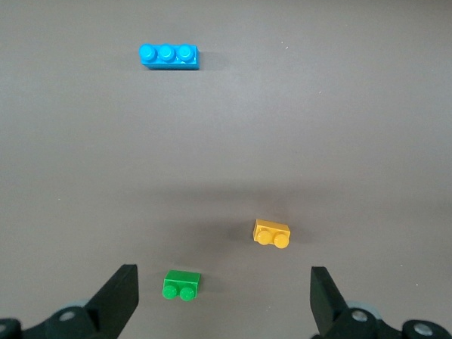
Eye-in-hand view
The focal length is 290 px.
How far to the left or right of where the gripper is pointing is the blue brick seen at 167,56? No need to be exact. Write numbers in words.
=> left twelve centimetres
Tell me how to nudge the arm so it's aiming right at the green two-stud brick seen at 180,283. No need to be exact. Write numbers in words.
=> left eleven centimetres and down nineteen centimetres
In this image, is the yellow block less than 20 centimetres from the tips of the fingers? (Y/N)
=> N
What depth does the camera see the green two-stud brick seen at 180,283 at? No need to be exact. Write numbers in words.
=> fifty-three centimetres
